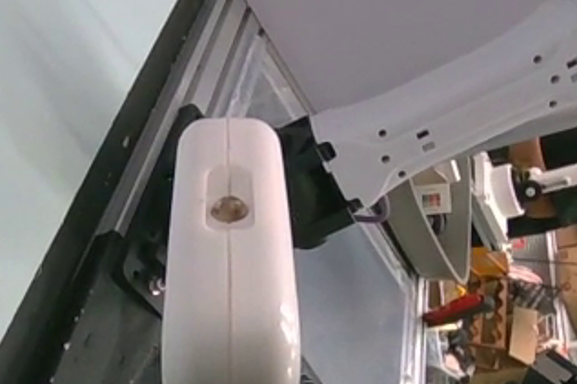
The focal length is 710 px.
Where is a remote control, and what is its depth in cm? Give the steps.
Pixel: (230, 292)
Edge pixels: (162, 376), (299, 376)
Apparent span = 299 - 162 = 137 px
Physical span ~ 1.7 cm
Distance = focal length * physical span / apparent span = 710 * 1.7 / 137 = 8.8 cm
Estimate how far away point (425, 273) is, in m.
0.918
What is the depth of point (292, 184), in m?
0.484
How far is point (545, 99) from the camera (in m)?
0.447
